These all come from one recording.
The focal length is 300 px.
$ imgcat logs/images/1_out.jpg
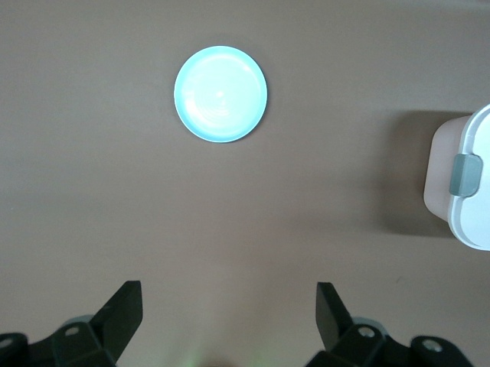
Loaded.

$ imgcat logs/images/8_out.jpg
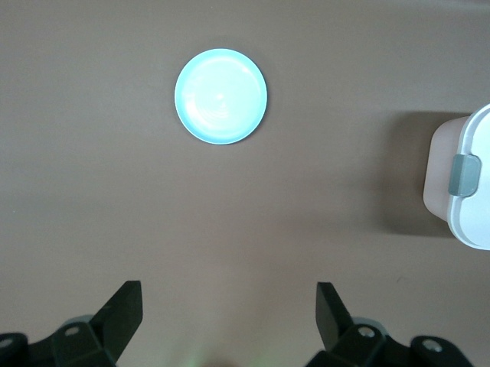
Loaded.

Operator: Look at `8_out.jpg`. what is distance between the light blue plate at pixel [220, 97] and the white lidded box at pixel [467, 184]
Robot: 45.8 centimetres
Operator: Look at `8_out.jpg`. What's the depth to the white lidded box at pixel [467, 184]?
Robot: 45.5 centimetres
